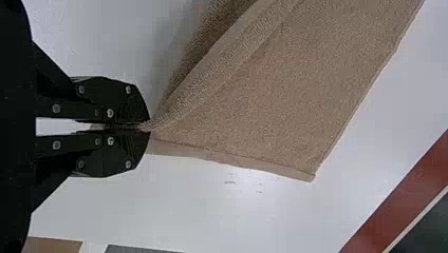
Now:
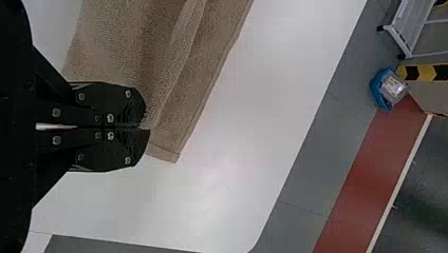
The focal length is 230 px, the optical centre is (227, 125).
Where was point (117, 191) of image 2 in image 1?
[234, 224]
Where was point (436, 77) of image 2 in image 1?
out of view
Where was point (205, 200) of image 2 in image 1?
[300, 228]
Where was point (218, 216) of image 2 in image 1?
[308, 239]
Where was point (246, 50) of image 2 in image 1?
[372, 99]
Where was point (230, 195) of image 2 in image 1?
[322, 223]
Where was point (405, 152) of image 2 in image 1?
out of view
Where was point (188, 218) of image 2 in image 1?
[284, 241]
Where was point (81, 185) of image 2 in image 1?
[209, 222]
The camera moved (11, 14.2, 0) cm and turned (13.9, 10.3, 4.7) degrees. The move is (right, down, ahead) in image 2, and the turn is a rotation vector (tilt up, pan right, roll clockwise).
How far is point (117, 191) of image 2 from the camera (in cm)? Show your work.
Same point in image 1: (234, 224)
Lens distortion: small
Corrected for the turn = (234, 224) rotated by (-13.9, -10.3, -4.7) degrees = (202, 301)
Shift in y = 301 − 191 = 110 px
Pixels from centre = 301 − 125 = 176 px
Depth = (focal length × move down − pixels from centre × move ahead) ÷ shift = (230 × 14.2 − 176 × 0) ÷ 110 = (3266 − 0) ÷ 110 = 3266 ÷ 110 = 29.7 cm
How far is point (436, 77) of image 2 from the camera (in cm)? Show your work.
Same point in image 1: out of view, so can't triangulate
Depth by eye ≈ 169.7 cm
